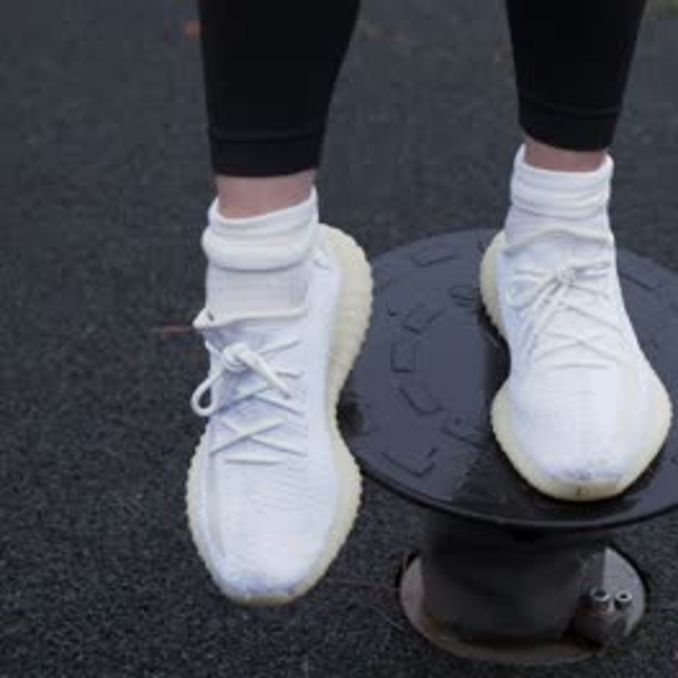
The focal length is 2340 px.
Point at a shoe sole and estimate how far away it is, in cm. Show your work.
Position in the image: (340, 450)
Edge pixels: (270, 604), (360, 247)
Span in pixels = sqrt((360 - 270)^2 + (604 - 247)^2) = 368 px
True span: about 22.5 cm
Distance from the camera = focal length * true span / span in pixels = 2340 * 22.5 / 368 = 143.1 cm
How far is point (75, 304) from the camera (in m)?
2.00
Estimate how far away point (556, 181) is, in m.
1.42
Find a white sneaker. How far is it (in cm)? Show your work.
Position in the image: (278, 435)
Edge pixels: (245, 602), (322, 227)
Span in pixels = sqrt((322 - 245)^2 + (602 - 227)^2) = 383 px
True span: about 21.9 cm
Distance from the camera = focal length * true span / span in pixels = 2340 * 21.9 / 383 = 133.8 cm
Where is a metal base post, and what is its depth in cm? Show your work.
Position in the image: (520, 594)
Edge pixels: (401, 584), (643, 604)
Span in pixels = sqrt((643 - 401)^2 + (604 - 584)^2) = 243 px
True span: about 16.6 cm
Distance from the camera = focal length * true span / span in pixels = 2340 * 16.6 / 243 = 159.9 cm
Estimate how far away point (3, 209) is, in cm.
213.6
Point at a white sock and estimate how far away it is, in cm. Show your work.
Position in the image: (260, 260)
Edge pixels: (206, 304), (317, 211)
Span in pixels = sqrt((317 - 206)^2 + (304 - 211)^2) = 145 px
True span: about 8.1 cm
Distance from the camera = focal length * true span / span in pixels = 2340 * 8.1 / 145 = 130.7 cm
